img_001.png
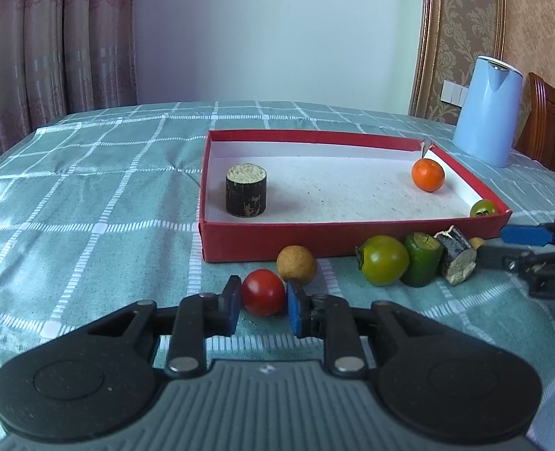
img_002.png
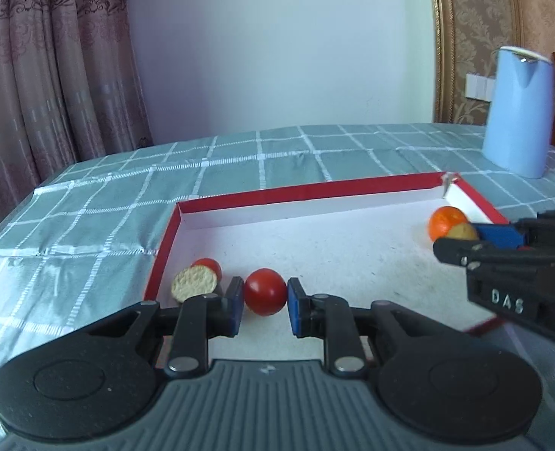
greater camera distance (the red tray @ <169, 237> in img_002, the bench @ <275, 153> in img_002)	the bench
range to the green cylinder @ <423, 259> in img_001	0.181 m
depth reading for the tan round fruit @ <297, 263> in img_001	0.172 m
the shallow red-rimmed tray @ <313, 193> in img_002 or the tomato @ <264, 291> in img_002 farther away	the shallow red-rimmed tray
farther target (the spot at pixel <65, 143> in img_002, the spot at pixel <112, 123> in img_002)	the spot at pixel <112, 123> in img_002
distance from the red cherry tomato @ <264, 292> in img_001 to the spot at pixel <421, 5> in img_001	1.286 m
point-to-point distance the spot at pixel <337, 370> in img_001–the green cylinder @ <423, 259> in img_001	0.150 m
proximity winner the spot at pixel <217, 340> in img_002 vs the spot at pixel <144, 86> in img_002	the spot at pixel <217, 340> in img_002
